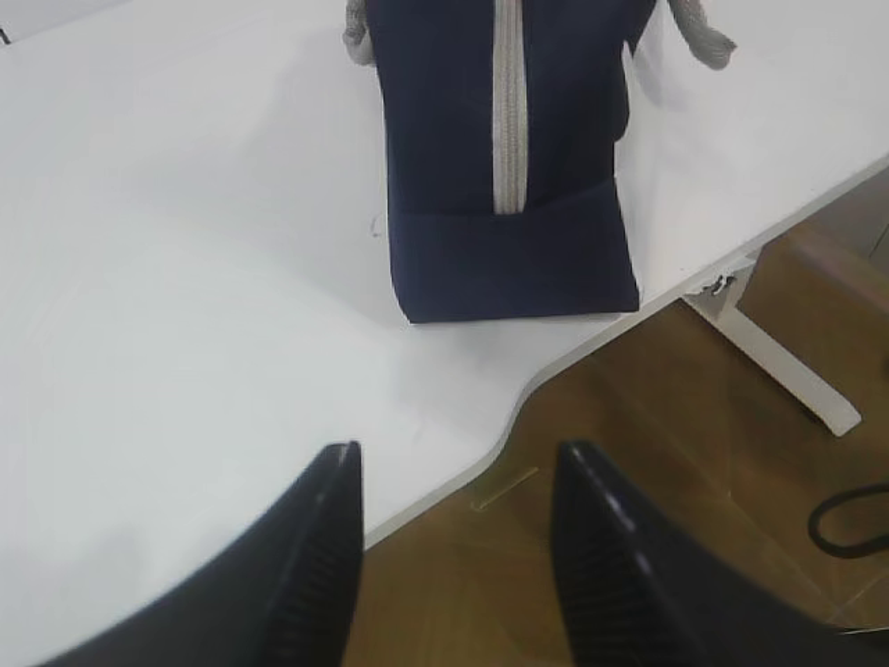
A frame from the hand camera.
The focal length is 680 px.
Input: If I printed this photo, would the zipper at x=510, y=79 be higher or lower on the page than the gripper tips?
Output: Higher
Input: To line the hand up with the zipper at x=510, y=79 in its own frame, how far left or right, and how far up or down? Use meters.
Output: 0.02 m to the right and 0.06 m up
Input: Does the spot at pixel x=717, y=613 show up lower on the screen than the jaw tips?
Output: Yes
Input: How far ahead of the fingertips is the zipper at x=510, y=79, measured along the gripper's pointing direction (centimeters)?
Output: Around 19 cm
